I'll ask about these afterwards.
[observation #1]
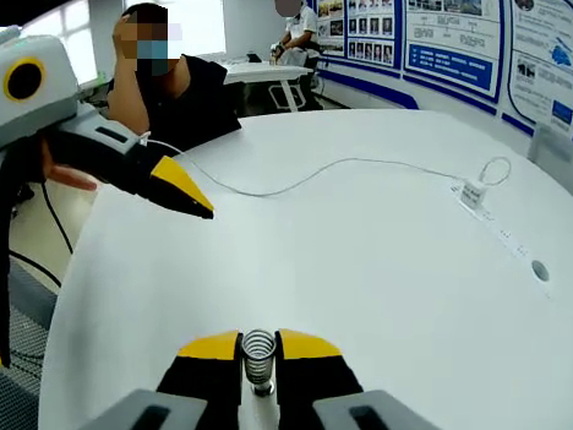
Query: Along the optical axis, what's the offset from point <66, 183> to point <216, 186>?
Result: 212 millimetres.
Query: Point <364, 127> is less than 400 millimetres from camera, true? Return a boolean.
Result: False
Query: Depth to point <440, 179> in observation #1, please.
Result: 406 millimetres.
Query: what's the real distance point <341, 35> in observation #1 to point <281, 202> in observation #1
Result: 3740 millimetres.
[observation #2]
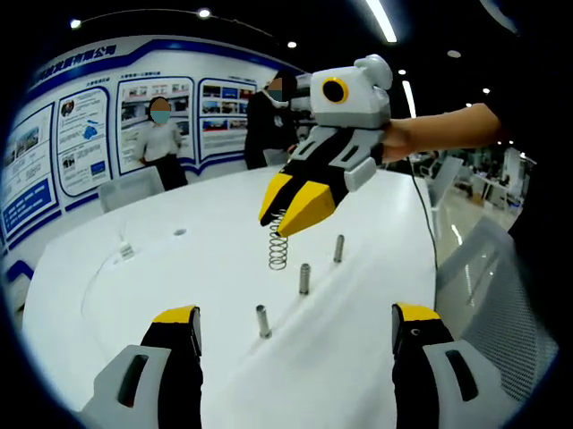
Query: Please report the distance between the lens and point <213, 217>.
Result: 557 millimetres.
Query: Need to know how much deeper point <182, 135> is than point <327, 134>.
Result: 1570 millimetres.
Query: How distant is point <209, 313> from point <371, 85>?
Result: 344 millimetres.
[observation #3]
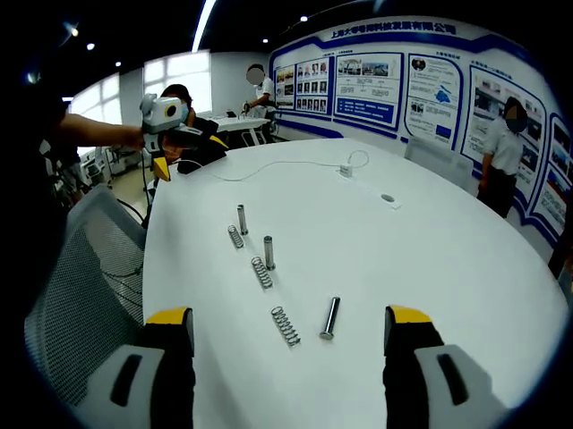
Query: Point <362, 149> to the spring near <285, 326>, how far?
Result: 970 millimetres.
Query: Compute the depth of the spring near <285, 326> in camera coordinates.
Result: 202 millimetres.
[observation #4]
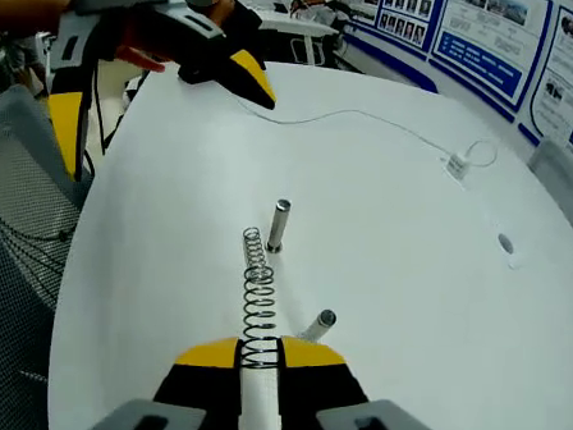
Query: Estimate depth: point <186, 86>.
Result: 500 millimetres.
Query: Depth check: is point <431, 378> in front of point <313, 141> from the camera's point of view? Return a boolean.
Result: True
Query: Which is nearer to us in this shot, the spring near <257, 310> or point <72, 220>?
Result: The spring near <257, 310>.
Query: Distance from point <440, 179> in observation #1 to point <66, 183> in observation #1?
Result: 532 millimetres.
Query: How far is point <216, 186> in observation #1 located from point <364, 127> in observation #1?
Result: 430 millimetres.
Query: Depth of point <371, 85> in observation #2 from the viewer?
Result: 128 millimetres.
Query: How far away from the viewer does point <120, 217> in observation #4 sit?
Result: 245 millimetres.
